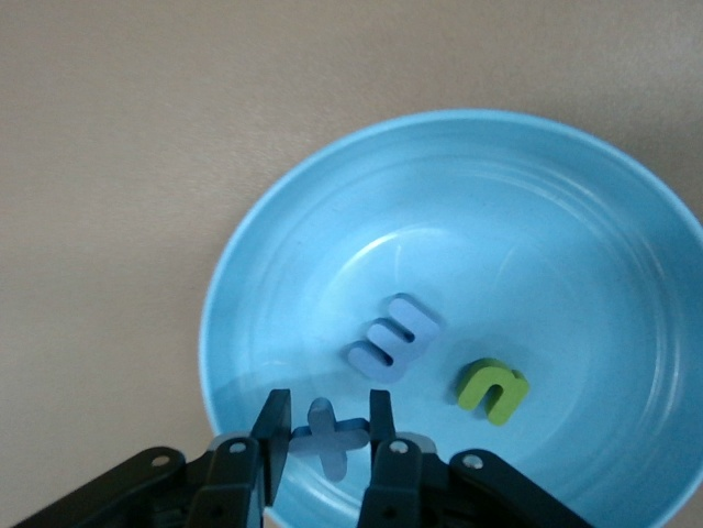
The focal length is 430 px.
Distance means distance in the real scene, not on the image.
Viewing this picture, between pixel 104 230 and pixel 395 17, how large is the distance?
0.508 feet

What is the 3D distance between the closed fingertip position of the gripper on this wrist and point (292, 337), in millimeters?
43

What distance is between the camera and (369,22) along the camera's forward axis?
16.2cm

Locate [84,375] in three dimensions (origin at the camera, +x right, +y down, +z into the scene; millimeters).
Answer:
(-136, 54, 212)

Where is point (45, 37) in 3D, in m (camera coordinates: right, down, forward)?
(-0.130, -0.097, 0.177)

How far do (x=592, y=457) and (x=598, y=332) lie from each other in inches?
2.16

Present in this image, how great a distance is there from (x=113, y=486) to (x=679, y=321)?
189mm

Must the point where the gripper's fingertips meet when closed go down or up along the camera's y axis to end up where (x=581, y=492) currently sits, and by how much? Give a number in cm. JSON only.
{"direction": "down", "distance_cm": 3.3}

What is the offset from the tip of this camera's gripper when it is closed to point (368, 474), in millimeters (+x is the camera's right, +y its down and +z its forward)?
(17, 34, 33)

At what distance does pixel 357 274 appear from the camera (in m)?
0.179

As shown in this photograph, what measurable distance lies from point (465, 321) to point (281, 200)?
0.089m

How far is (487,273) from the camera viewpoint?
173 millimetres

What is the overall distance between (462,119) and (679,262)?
0.091 metres

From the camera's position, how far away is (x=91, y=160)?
187 mm

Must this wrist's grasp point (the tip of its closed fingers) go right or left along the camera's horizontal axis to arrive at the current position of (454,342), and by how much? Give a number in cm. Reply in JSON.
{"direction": "right", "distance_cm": 5.2}

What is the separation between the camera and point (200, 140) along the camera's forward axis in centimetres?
17.9

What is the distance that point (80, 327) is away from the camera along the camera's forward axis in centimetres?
20.6

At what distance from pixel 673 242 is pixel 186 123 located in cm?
19.1

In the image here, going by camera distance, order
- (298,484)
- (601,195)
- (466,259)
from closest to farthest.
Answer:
(601,195)
(466,259)
(298,484)

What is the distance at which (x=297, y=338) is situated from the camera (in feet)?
0.617

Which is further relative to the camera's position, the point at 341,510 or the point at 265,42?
the point at 341,510

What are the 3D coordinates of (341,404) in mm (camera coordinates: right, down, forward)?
(-6, 61, 193)

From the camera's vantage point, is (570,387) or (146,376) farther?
(146,376)

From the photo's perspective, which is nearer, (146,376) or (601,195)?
(601,195)

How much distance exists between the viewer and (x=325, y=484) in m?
0.197

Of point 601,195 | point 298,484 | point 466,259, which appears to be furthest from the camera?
point 298,484

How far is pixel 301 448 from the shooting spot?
150 mm
